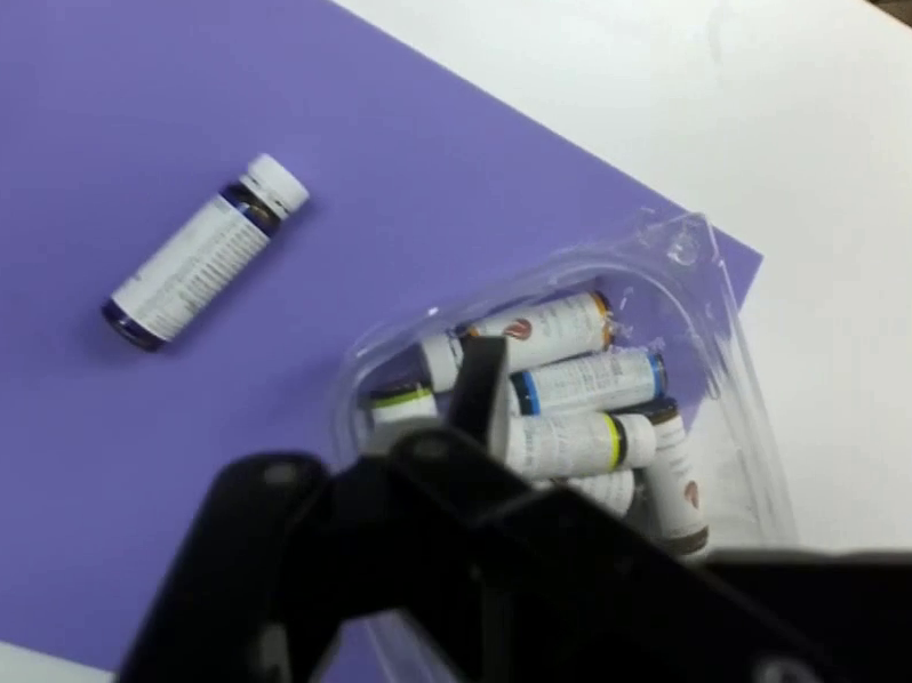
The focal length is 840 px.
- Along whichever side is longest, how long is the bottle at pixel (229, 230) in m?
- 0.08 meters
- Can you tell whether the bottle at pixel (229, 230) is broader than 0.059 meters? Return a boolean.
- false
- Who is nearer to the camera, the bottle at pixel (229, 230) or the container at pixel (655, 270)?
- the bottle
